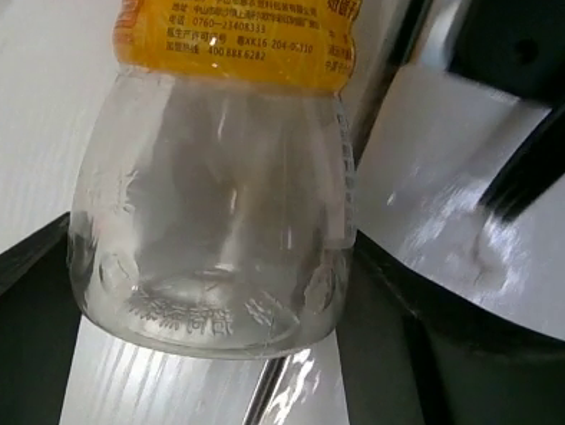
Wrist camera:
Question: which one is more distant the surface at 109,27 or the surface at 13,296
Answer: surface at 109,27

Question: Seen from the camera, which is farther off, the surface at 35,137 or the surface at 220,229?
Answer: surface at 35,137

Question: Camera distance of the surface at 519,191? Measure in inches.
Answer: 6.1

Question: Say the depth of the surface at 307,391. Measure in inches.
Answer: 6.8

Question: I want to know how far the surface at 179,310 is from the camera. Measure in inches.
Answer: 4.3

